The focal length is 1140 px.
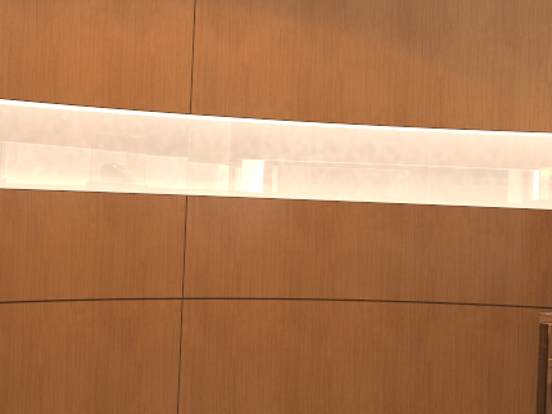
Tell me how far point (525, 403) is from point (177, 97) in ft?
7.91

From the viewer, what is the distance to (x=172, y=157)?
5663 mm

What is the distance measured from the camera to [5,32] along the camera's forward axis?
5.16 meters

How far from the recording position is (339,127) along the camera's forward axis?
5.94m

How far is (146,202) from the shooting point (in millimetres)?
5601

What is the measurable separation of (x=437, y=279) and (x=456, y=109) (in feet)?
2.96

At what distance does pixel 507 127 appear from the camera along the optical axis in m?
5.97

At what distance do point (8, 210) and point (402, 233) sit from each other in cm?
204

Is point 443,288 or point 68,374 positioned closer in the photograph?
point 68,374

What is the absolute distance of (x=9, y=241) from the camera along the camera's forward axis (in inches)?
205

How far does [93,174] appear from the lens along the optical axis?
17.9 ft

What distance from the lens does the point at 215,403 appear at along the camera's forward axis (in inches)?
228

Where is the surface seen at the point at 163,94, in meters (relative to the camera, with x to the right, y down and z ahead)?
(-0.55, -0.56, 5.63)

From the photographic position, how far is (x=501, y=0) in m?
5.97

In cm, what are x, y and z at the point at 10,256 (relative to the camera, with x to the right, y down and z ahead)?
(-120, 22, 522)

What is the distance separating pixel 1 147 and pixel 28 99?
0.84ft

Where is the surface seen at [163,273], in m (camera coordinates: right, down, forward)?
(-0.55, 0.33, 5.65)

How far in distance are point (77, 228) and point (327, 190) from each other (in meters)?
1.33

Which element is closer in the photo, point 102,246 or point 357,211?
point 102,246

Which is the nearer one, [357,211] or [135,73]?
[135,73]

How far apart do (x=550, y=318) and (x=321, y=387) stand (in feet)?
10.9
